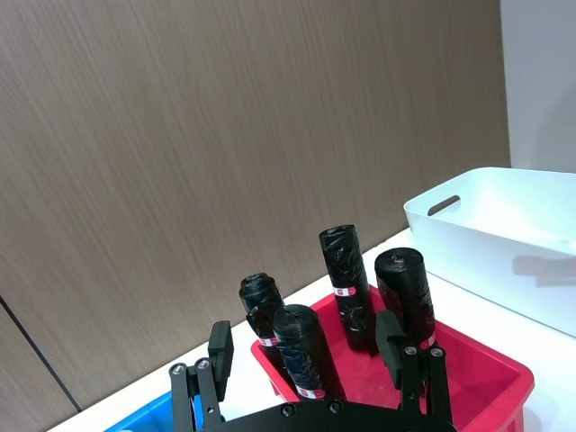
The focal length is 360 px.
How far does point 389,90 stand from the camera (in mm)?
666

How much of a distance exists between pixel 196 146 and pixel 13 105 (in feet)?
0.731

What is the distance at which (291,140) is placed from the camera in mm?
594

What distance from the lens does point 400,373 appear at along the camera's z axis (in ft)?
0.495

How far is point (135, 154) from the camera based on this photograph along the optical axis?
1.613ft

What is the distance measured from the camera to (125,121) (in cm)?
47.9

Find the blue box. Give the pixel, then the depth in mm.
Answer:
(149, 419), 379 mm

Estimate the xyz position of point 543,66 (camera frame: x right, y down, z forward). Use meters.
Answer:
(0.528, -0.302, 0.732)

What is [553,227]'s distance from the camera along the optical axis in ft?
1.811

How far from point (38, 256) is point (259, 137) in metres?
0.350

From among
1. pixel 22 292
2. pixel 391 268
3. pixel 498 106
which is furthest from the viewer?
pixel 498 106

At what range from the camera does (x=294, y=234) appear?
630 mm

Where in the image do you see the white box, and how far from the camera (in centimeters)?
[505,238], 40.4 centimeters

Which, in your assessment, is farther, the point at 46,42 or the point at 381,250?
the point at 381,250

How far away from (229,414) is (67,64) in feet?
1.585

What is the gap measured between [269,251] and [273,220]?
55mm

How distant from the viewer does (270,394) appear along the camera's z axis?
452 millimetres

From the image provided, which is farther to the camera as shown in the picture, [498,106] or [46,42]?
[498,106]

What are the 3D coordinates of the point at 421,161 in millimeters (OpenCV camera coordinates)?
(274, -103, 737)
